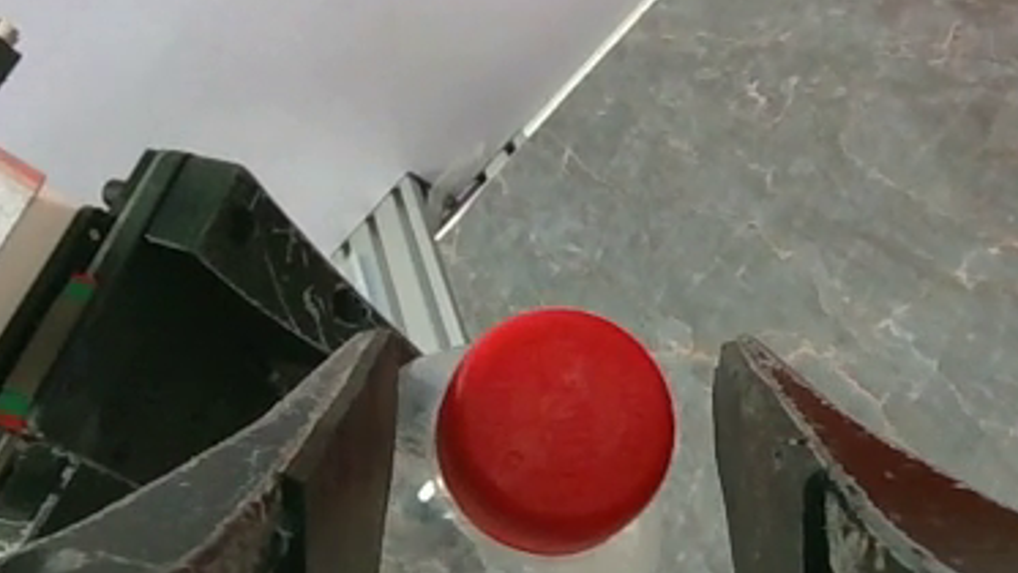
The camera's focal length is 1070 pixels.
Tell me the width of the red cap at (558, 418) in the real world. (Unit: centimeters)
roughly 3.0 centimeters
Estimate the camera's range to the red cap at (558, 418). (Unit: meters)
That's 0.138 meters.
